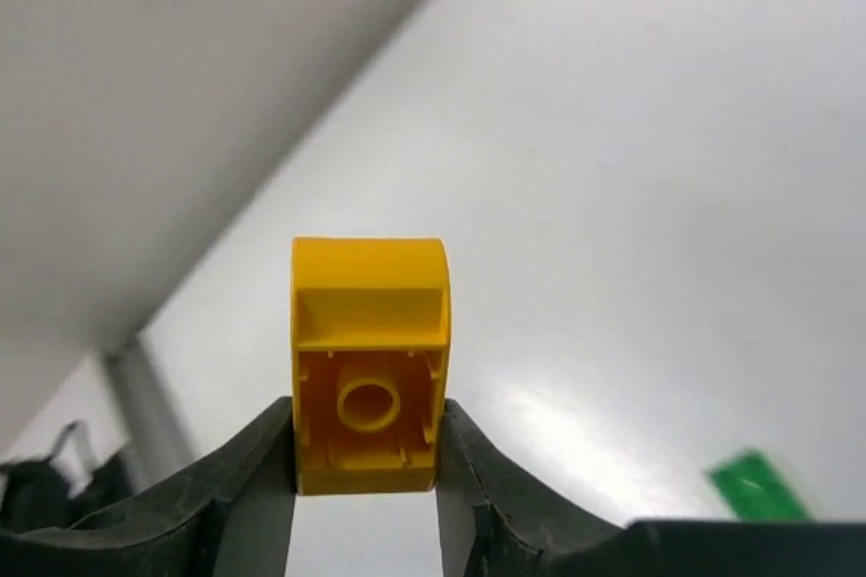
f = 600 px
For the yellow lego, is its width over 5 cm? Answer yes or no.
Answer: No
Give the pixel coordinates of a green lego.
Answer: column 758, row 486
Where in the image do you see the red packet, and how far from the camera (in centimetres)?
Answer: Red packet not visible
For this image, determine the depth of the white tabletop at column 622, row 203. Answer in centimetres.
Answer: Around 46.6 cm
